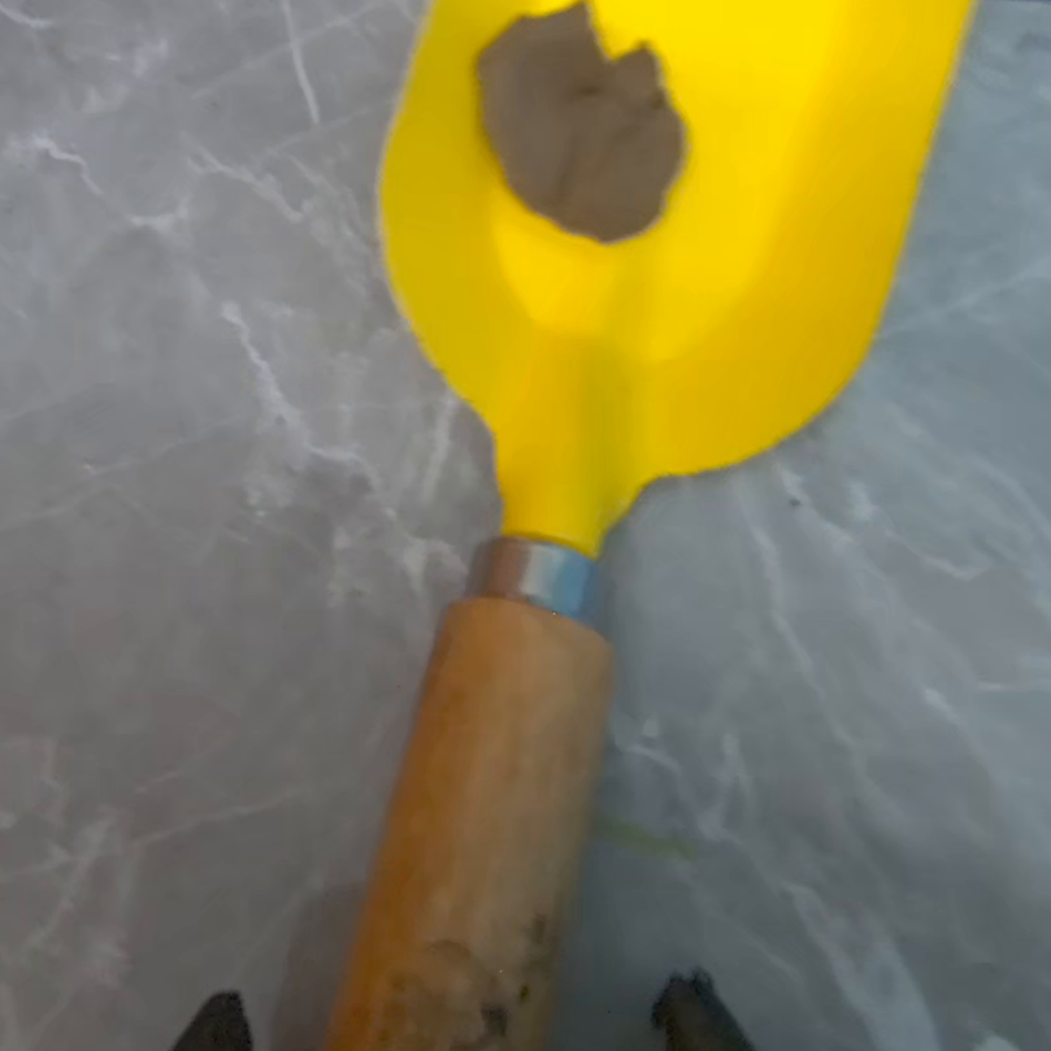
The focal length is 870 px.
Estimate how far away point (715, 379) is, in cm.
12.0
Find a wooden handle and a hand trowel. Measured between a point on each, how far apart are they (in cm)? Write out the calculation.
Wooden handle: at (485, 832), depth: about 9.3 cm
Hand trowel: at (673, 224), depth: about 12.1 cm
Offset in the image plane: about 7.5 cm
Depth offset = 12.1 - 9.3 = 2.8 cm
Total distance = sqrt(offset in the image plane^2 + depth offset^2) = sqrt(7.5^2 + 2.8^2) = 8.0 cm
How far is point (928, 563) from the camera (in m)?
0.11
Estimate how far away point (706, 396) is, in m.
0.12
